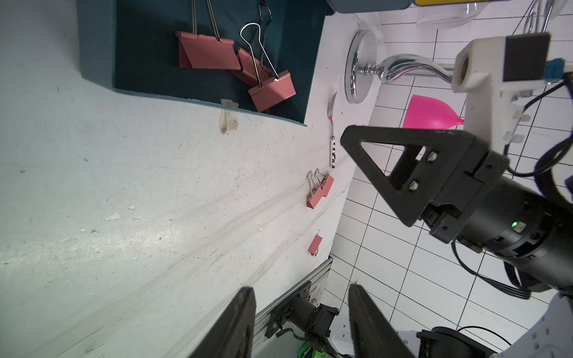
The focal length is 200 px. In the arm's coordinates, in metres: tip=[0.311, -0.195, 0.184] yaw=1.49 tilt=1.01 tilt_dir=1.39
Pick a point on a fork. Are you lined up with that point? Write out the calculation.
Fork: at (332, 137)
Going straight down, the gripper lands at: (131, 186)
Error right in the picture ≈ 0.389 m
Error up in the picture ≈ -0.078 m (measured parallel to the ground, though from here the point appears above the landing spot)
Picture right, in the arm's axes = (cos(yaw), sin(yaw)) = (cos(1.49), sin(1.49)) = (0.081, 0.997)
Picture up, in the arm's axes = (-sin(yaw), cos(yaw)) = (-0.997, 0.081)
Move = error right * picture right + error up * picture up = 0.389 * (0.081, 0.997) + (-0.078) * (-0.997, 0.081) = (0.109, 0.382) m
New position = tip + move = (0.311, -0.195) + (0.109, 0.382) = (0.420, 0.187) m
Distance to move = sqrt(0.109^2 + 0.382^2) = 0.397 m
Lined up (within 0.02 m)? 0.397 >= 0.02, so no
